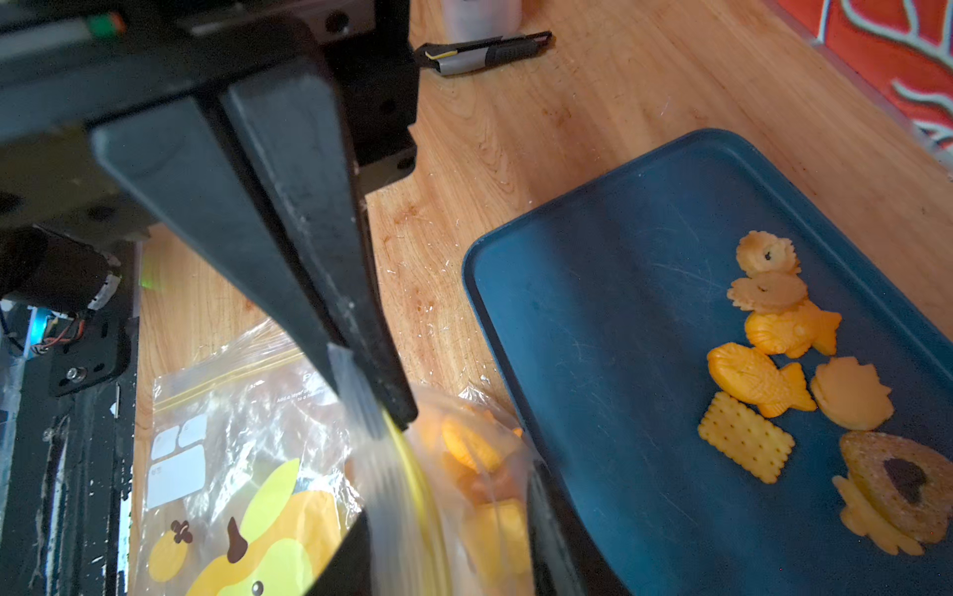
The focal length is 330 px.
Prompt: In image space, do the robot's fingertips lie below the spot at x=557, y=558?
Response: No.

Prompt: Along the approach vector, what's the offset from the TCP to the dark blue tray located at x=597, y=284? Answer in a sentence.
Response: Depth-wise, along the approach, the dark blue tray located at x=597, y=284 lies in front of the fingers by 18.4 cm.

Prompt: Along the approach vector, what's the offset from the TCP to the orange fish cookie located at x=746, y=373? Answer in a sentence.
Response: Depth-wise, along the approach, the orange fish cookie located at x=746, y=373 lies in front of the fingers by 11.1 cm.

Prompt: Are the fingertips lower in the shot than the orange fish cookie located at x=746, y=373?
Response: Yes.

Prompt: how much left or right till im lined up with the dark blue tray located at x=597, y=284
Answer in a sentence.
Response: For the fingers to line up with the dark blue tray located at x=597, y=284, the hand should shift 10.5 cm right.

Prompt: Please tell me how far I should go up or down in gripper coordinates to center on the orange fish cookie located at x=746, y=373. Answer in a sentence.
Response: The up/down move of the end effector in its own frame that lines it up with the orange fish cookie located at x=746, y=373 is 5.5 cm down.

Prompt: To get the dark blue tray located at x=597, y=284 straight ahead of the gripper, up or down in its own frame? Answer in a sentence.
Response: In the tool frame, pointing straight at the dark blue tray located at x=597, y=284 requires the gripper to move down.

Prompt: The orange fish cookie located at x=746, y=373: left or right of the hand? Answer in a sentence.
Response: To grasp the orange fish cookie located at x=746, y=373, the jaws have to slide right.

